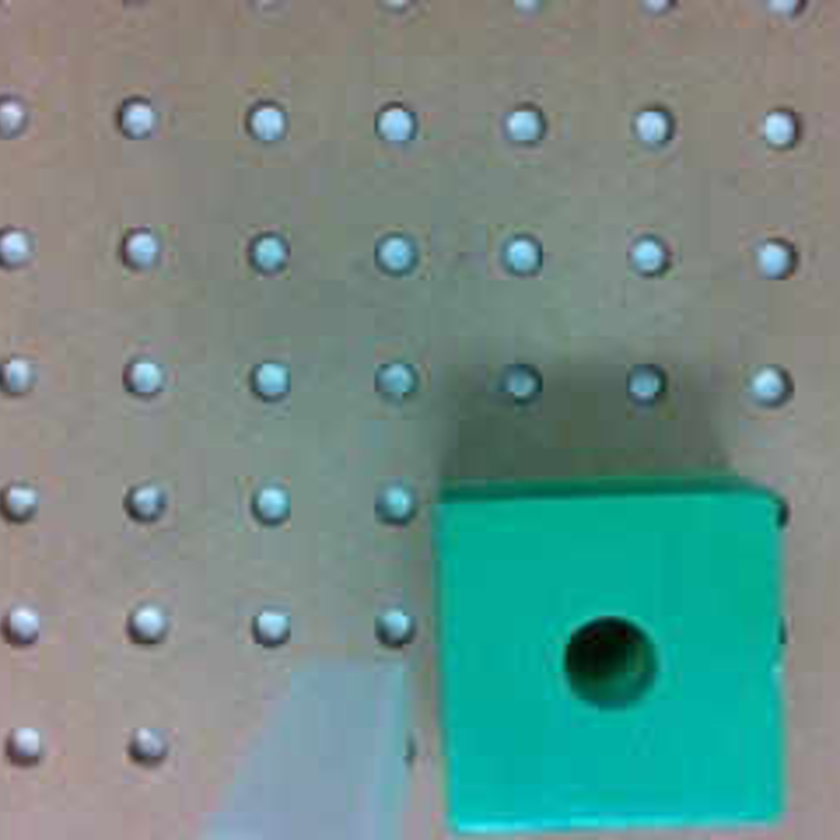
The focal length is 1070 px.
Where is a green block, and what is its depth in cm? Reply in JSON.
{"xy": [610, 603], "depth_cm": 18.9}
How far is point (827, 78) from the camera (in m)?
0.212
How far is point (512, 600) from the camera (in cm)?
18.8
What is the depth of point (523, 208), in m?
0.213
